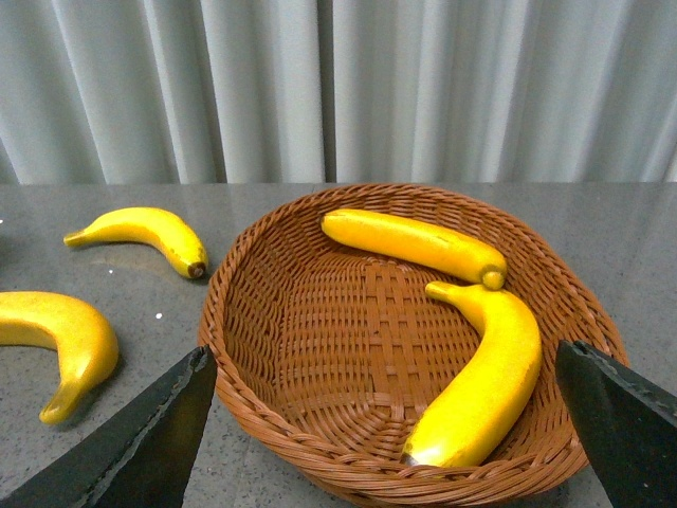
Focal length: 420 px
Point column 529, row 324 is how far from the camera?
11.2 inches
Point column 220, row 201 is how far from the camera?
23.6 inches
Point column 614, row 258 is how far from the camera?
17.6 inches
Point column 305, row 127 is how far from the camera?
24.4 inches
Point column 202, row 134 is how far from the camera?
25.2 inches
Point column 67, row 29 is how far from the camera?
21.6 inches
